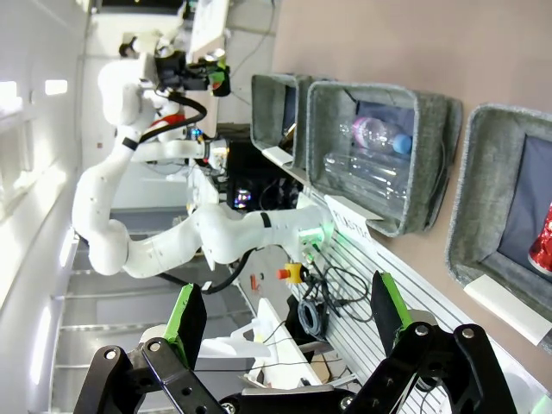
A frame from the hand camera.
(1) Out of the spot at pixel (14, 167) and the spot at pixel (518, 229), which one is the farther away? Use a full sentence.
Solution: Between the spot at pixel (518, 229) and the spot at pixel (14, 167), the one that lies farther from the camera is the spot at pixel (14, 167).
(2) Give an estimate of the distance between the spot at pixel (369, 341) and the spot at pixel (518, 229). Use a full sentence.
Solution: A straight line from the spot at pixel (369, 341) to the spot at pixel (518, 229) would be 610 mm long.
(3) Tell me the distance between the camera and the spot at pixel (54, 247). Use a full sentence.
Solution: From the lens, the spot at pixel (54, 247) is about 3709 mm away.
(4) How far into the scene is the spot at pixel (454, 157), counting from the camera? Use a full sentence.
Solution: Measured from the camera, the spot at pixel (454, 157) is 426 mm away.
